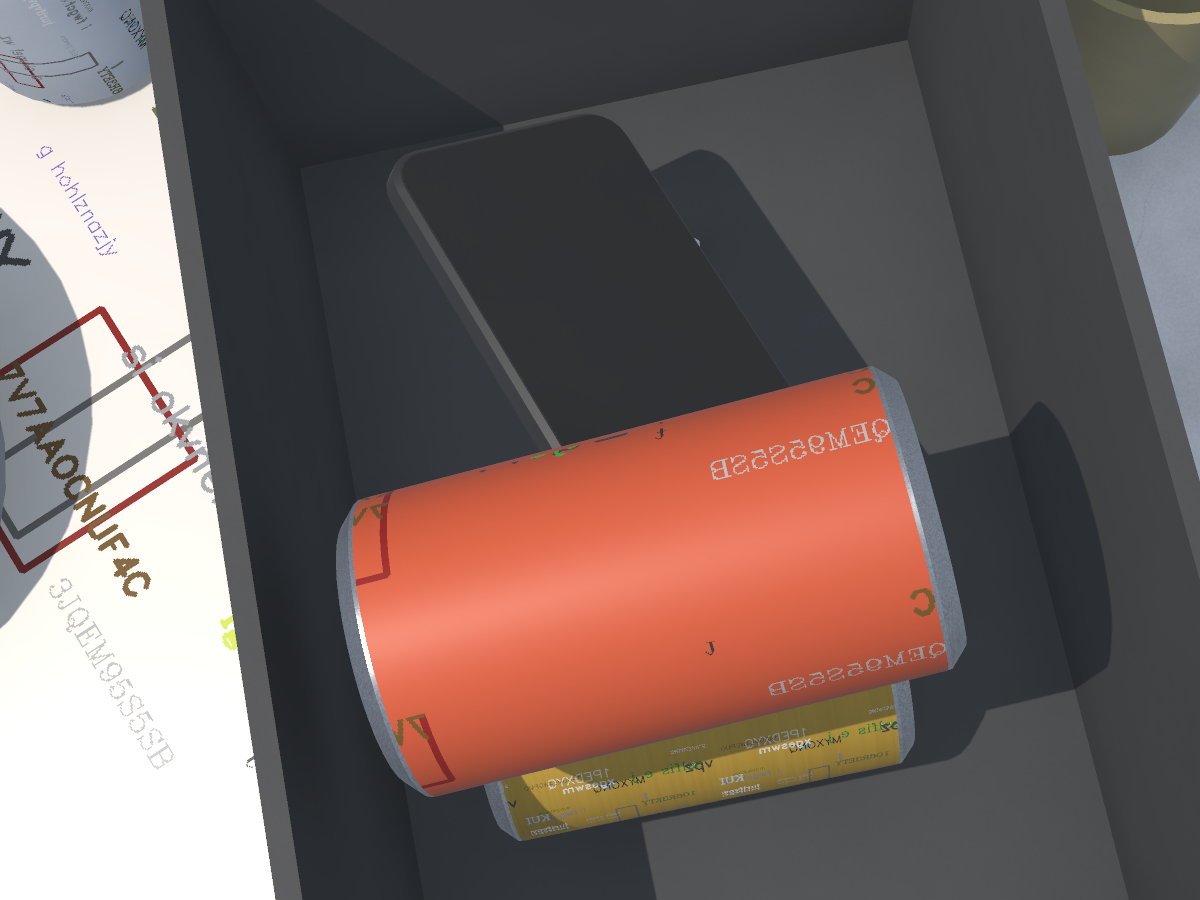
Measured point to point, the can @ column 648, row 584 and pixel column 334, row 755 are 111 millimeters apart.
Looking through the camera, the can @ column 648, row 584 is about 413 millimeters away.
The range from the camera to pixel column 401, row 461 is 612 millimeters.
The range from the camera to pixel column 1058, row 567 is 567 millimeters.
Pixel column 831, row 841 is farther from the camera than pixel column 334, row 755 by 89 millimeters.
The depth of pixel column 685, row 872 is 576 millimeters.
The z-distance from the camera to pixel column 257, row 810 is 592 millimeters.
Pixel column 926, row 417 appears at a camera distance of 604 millimeters.
